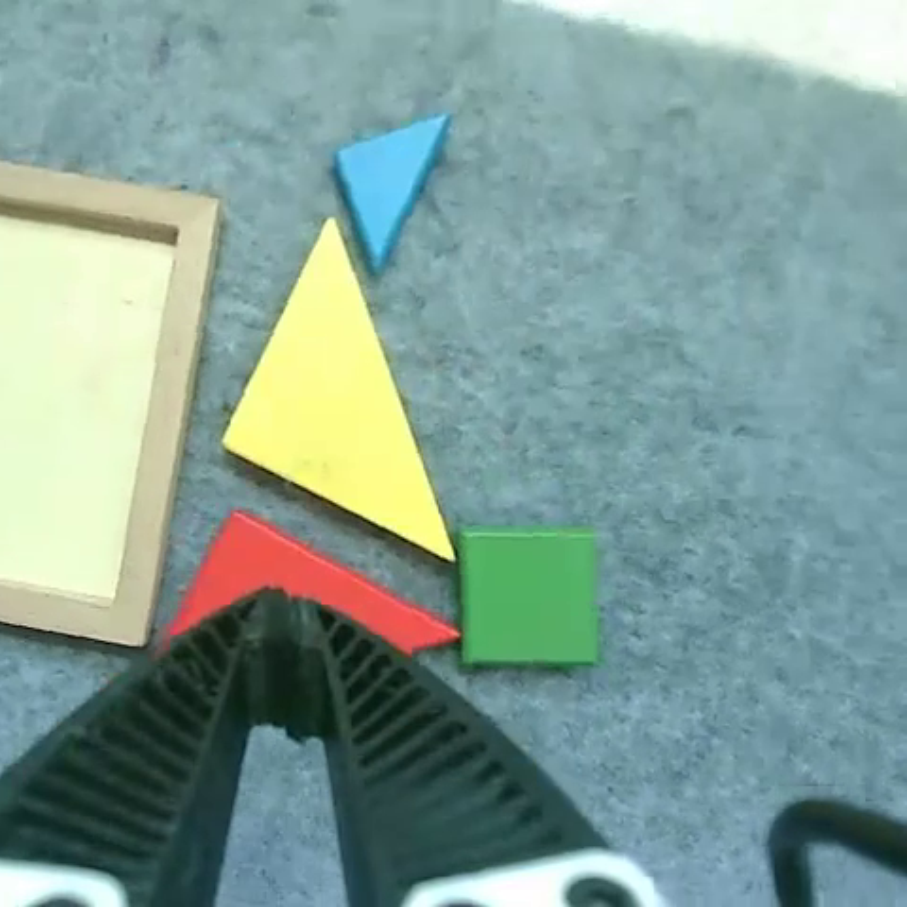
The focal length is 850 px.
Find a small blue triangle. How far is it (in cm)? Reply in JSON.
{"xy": [390, 174], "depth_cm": 22.1}
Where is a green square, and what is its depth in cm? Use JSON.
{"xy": [528, 596], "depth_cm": 21.6}
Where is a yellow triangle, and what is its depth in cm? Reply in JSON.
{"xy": [331, 407], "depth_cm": 21.9}
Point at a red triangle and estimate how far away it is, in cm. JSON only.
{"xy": [265, 569], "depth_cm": 21.8}
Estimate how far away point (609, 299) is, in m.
0.228
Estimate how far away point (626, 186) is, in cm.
23.0
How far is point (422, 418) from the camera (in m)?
0.227
